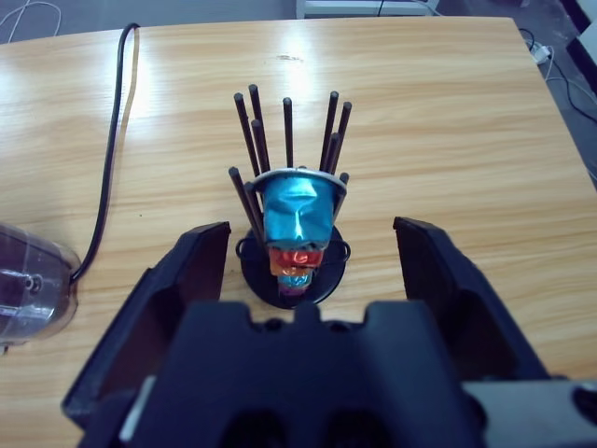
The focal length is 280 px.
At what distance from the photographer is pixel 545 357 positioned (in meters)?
0.28

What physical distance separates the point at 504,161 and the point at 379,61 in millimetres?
216

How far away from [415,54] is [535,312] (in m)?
0.37

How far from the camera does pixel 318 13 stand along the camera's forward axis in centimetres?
144.2

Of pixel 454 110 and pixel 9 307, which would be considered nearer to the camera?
pixel 9 307

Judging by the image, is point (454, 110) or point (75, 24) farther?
point (75, 24)

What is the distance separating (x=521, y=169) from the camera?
1.142 feet

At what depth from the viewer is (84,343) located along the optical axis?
26.0 centimetres

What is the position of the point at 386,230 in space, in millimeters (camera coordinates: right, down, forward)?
(91, -8, 312)

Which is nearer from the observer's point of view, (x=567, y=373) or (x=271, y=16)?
(x=567, y=373)

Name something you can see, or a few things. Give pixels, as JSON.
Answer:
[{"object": "black cable", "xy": [111, 140]}]

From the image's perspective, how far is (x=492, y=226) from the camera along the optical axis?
0.32 metres

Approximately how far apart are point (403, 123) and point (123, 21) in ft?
5.66

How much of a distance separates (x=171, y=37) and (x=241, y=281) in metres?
0.36

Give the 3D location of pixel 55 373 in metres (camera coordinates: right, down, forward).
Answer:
(-0.233, 0.127, 0.250)

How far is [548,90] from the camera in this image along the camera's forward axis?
396mm

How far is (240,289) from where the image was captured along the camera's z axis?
283 mm

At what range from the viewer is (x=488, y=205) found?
0.33m
